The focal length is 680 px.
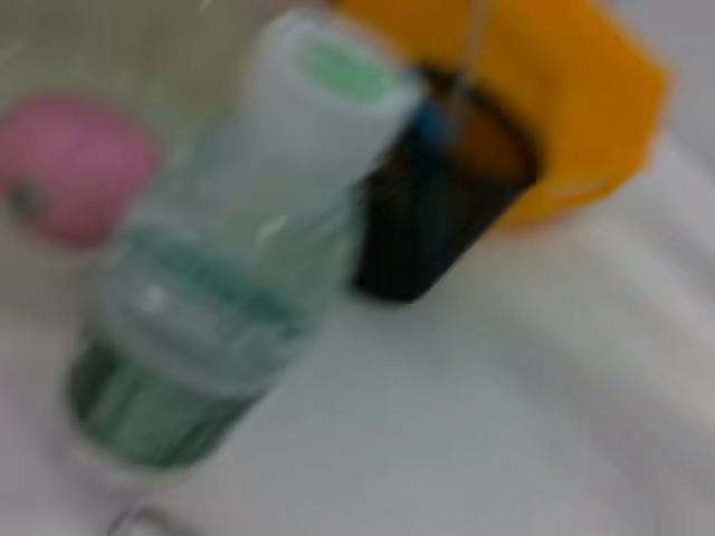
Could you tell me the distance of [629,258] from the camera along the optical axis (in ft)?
1.92

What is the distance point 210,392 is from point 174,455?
0.04 meters

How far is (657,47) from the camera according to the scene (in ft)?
2.51

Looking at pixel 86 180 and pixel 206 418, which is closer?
pixel 206 418

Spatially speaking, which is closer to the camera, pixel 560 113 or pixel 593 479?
pixel 593 479

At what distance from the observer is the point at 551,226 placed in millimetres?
554

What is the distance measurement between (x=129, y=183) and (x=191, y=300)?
0.12 m

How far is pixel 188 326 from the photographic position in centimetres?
17.1

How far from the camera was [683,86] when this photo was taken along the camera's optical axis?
75.8 centimetres

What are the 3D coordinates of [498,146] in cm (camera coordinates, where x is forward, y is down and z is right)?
(34.6, -6.3, 7.6)

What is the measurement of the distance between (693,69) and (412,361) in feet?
1.89

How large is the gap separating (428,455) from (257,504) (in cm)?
9.6

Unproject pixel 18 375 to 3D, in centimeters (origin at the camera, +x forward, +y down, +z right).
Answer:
(25.6, 3.9, -12.3)

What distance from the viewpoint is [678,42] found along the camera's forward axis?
750 millimetres

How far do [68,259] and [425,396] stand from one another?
0.607ft

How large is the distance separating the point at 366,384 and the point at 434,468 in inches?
2.00

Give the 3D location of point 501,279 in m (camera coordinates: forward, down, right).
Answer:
(0.466, 0.006, 0.103)

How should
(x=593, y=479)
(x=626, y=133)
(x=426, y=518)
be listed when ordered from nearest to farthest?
(x=426, y=518), (x=593, y=479), (x=626, y=133)

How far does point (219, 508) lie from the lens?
260mm

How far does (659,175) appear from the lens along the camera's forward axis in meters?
0.76

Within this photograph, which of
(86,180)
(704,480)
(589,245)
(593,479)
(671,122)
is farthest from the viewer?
(671,122)

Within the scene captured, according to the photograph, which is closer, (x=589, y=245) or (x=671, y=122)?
(x=589, y=245)

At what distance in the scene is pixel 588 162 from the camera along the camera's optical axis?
0.50 metres
